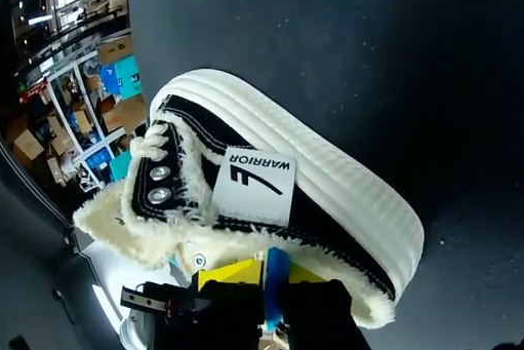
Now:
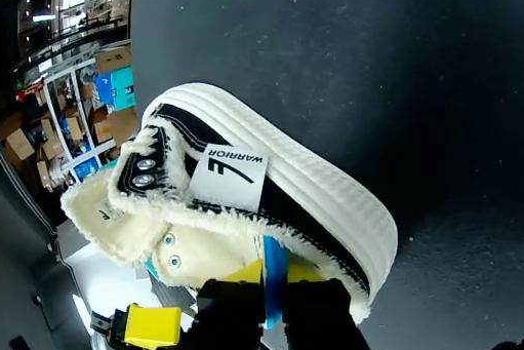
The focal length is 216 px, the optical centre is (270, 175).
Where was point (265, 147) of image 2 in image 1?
[289, 147]
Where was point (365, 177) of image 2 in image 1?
[398, 179]
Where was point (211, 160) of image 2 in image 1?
[233, 168]
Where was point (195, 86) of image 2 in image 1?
[205, 74]
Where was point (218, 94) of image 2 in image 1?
[232, 84]
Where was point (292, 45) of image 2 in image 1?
[317, 30]
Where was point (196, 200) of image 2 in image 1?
[221, 217]
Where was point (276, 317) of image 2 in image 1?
on the gripper
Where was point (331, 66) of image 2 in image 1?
[365, 56]
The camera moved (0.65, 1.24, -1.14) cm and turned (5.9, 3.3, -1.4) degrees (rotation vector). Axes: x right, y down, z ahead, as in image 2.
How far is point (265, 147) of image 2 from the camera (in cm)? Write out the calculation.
Same point in image 1: (289, 147)
Lens distortion: small
With the camera's turn undone = (289, 147) rotated by (-5.9, -3.3, 1.4) degrees = (277, 170)
Shift in y = 170 − 147 = 23 px
Pixels from centre = 170 − 175 = -5 px
Depth = (focal length × move down − pixels from centre × move ahead) ÷ shift = (216 × 1.24 − (-5) × (-1.14)) ÷ 23 = (267.84 − 5.7) ÷ 23 = 262.14 ÷ 23 = 11.4 cm
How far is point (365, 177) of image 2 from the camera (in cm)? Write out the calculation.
Same point in image 1: (398, 179)
Lens distortion: too large to triangulate
Depth ≈ 10.6 cm
